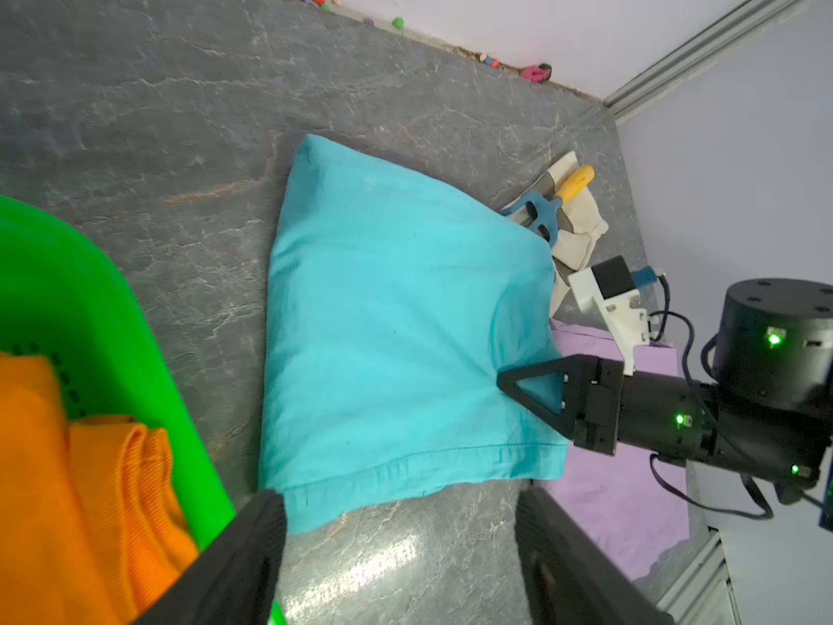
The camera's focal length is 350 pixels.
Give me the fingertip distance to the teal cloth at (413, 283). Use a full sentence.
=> Measured at the fingertips, my distance to the teal cloth at (413, 283) is 22.2 cm.
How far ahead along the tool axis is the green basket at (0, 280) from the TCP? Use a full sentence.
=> Measured along the approach axis, the fingertips are short of the green basket at (0, 280) by 8.4 cm.
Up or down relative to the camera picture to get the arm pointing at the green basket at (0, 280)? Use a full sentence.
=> For the fingers to point right at the green basket at (0, 280), the wrist-cam view says move up.
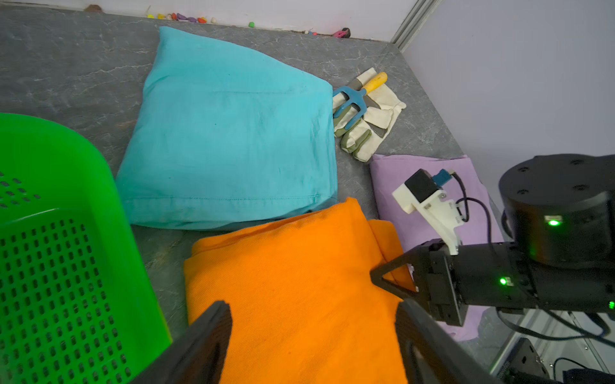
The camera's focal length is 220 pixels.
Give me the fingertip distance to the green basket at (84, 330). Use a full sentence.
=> Measured at the fingertips, my distance to the green basket at (84, 330) is 24.5 cm.
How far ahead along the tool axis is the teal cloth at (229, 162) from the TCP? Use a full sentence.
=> Measured along the approach axis, the fingertips are short of the teal cloth at (229, 162) by 20.6 cm.
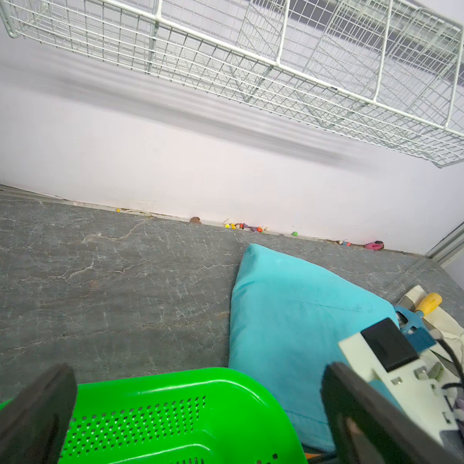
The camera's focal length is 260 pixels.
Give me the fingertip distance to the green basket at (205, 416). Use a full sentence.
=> Measured at the fingertips, my distance to the green basket at (205, 416) is 20.2 cm.
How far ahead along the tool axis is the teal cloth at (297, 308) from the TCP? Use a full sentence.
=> Measured along the approach axis, the fingertips are short of the teal cloth at (297, 308) by 24.7 cm.
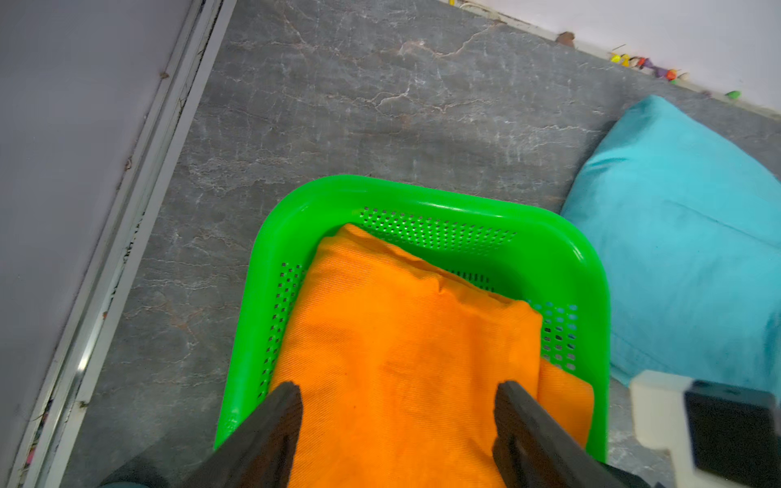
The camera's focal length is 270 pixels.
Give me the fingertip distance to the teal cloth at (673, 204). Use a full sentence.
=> Measured at the fingertips, my distance to the teal cloth at (673, 204) is 37.1 cm.
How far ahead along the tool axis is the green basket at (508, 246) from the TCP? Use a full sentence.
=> Measured along the approach axis, the fingertips are short of the green basket at (508, 246) by 15.6 cm.
